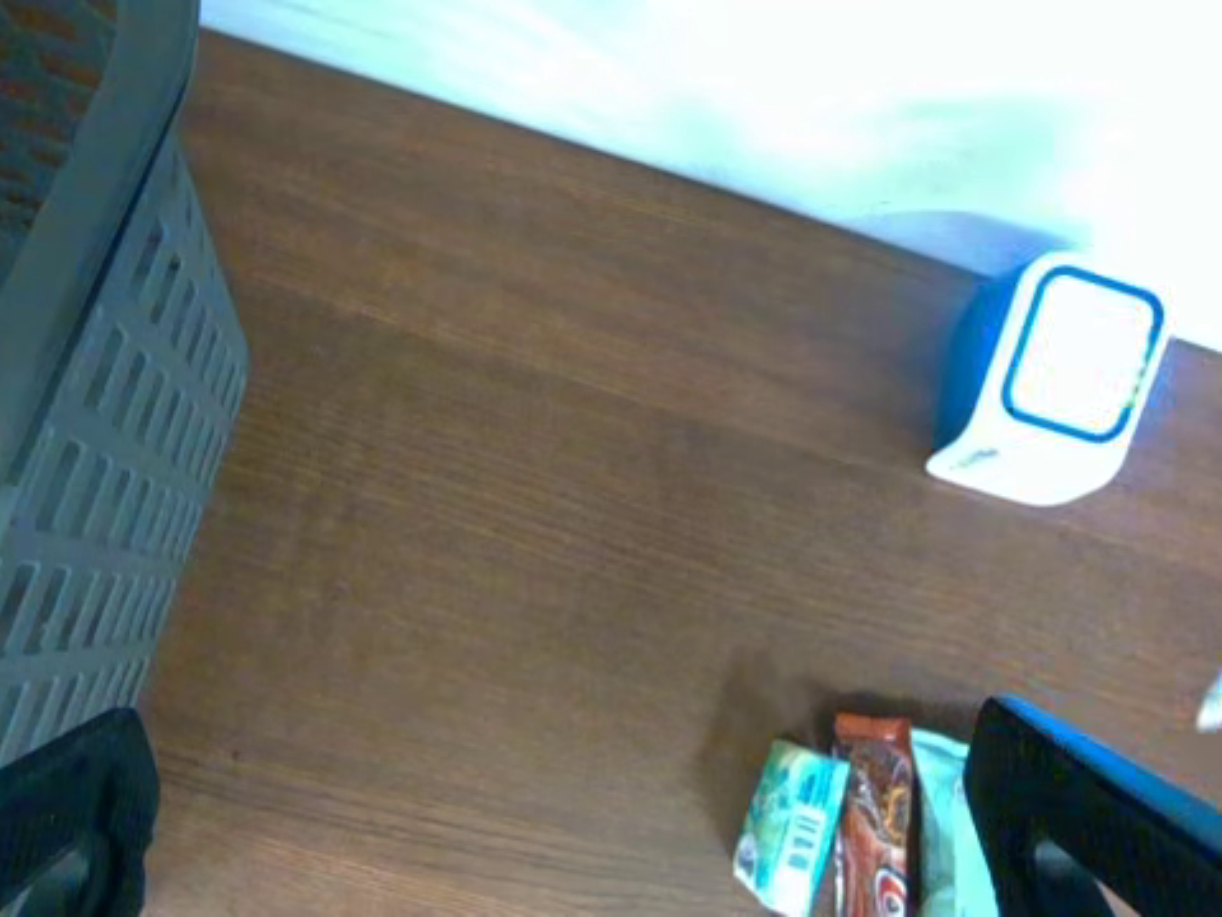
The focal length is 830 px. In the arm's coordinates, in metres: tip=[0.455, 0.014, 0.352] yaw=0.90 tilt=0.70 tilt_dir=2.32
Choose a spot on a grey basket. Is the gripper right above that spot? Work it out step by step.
Grey basket: at (6, 383)
Spot straight below the gripper: (479, 678)
Error right in the image ≈ -0.109 m
Error up in the image ≈ 0.064 m
Image right, in the arm's axes = (cos(yaw), sin(yaw)) = (cos(0.90), sin(0.90)) = (0.622, 0.783)
Image up, in the arm's axes = (-sin(yaw), cos(yaw)) = (-0.783, 0.622)
Move = error right * image right + error up * image up = -0.109 * (0.622, 0.783) + 0.064 * (-0.783, 0.622) = (-0.118, -0.046) m
New position = tip + move = (0.455, 0.014) + (-0.118, -0.046) = (0.337, -0.032) m
Length of the move = sqrt((-0.118)^2 + (-0.046)^2) = 0.127 m
Lined up (within 0.02 m)? 0.127 >= 0.02, so no
